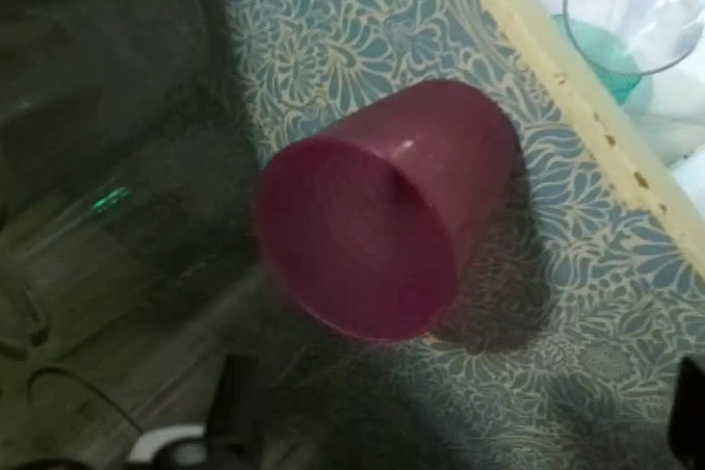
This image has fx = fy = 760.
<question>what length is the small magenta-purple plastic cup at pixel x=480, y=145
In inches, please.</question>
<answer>About 4.0 inches, I think.</answer>
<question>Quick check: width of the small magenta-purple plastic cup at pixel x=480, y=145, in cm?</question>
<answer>Close to 7.0 centimetres.</answer>
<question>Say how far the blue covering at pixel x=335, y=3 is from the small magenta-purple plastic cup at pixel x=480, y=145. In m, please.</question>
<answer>Roughly 0.090 metres.</answer>
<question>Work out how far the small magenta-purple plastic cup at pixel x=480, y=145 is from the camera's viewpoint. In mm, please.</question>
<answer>The camera is 263 millimetres from the small magenta-purple plastic cup at pixel x=480, y=145.</answer>
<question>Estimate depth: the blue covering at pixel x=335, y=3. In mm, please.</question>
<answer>The camera is 302 millimetres from the blue covering at pixel x=335, y=3.</answer>
